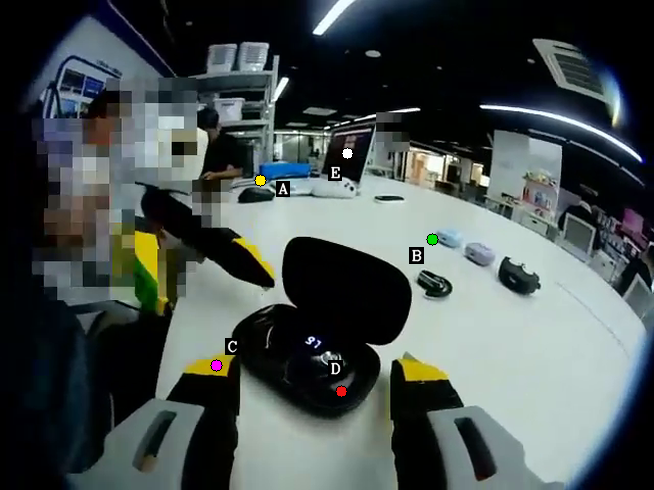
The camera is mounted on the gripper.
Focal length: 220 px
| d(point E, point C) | 79.4 cm. |
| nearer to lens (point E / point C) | Point C. |
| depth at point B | 34.8 cm. |
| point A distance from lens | 107.7 cm. |
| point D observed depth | 9.3 cm. |
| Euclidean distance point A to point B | 97.6 cm. |
